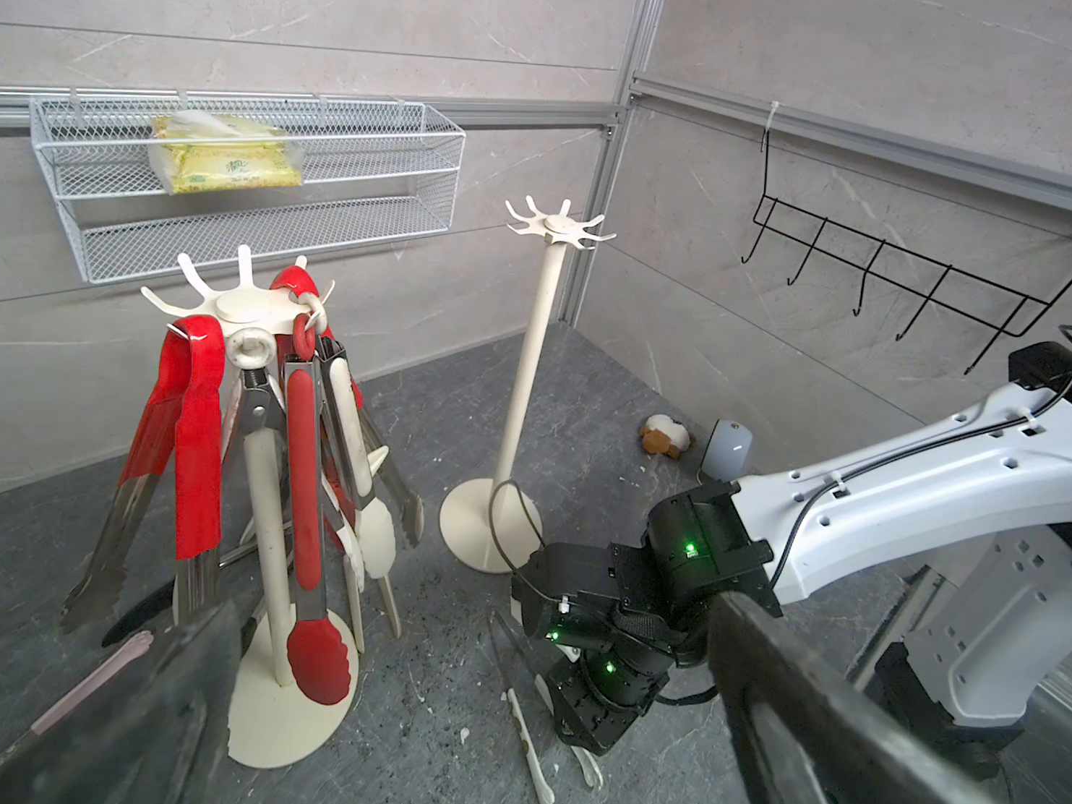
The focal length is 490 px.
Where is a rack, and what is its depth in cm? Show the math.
Pixel: (361, 138)
Edges: (50, 192), (463, 139)
Span in pixels = sqrt((463 - 50)^2 + (192 - 139)^2) = 416 px
Actual span: about 43.2 cm
Depth = focal length * actual span / span in pixels = 490 * 43.2 / 416 = 50.9 cm
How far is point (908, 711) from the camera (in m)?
0.419
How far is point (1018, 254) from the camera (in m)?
0.552
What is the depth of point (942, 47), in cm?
56.1
